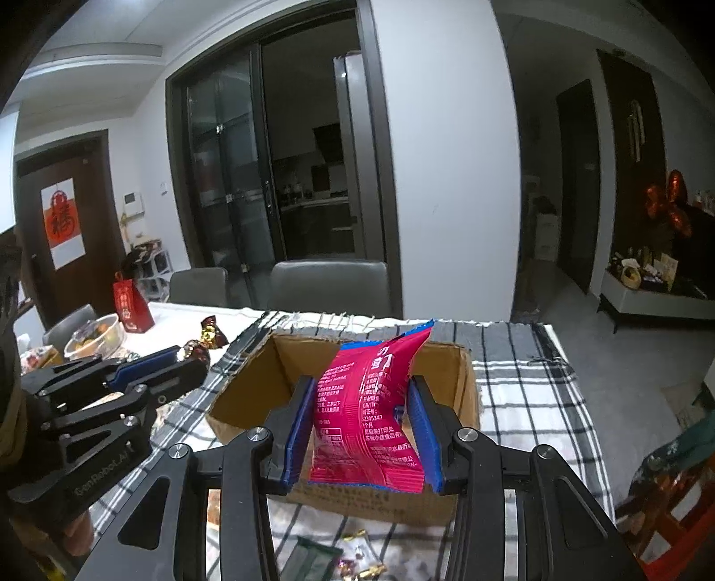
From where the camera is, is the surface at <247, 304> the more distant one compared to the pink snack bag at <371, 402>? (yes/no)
yes
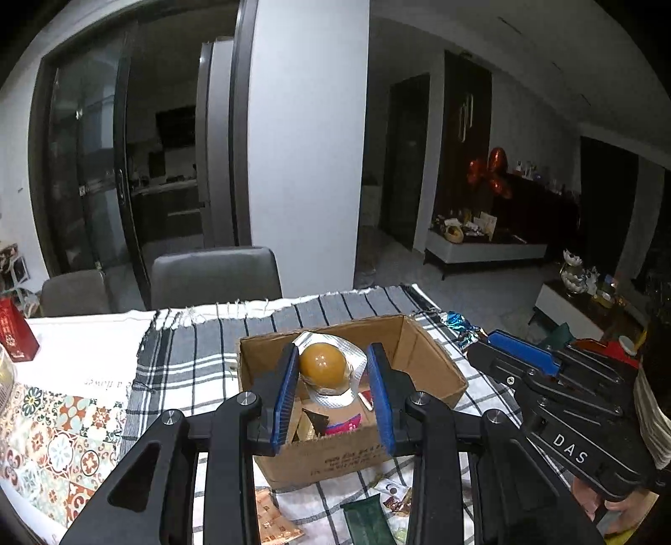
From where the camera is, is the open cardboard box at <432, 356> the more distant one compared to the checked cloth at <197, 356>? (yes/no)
no
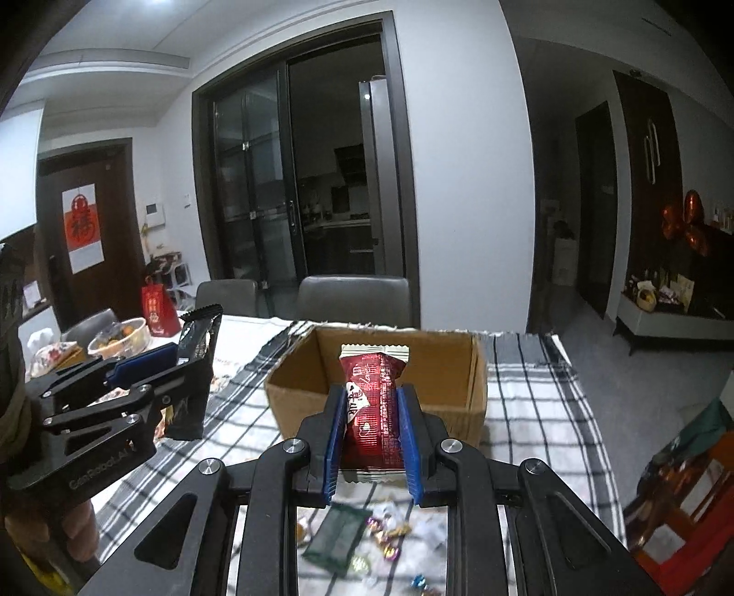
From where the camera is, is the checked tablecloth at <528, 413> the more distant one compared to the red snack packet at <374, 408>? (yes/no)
yes
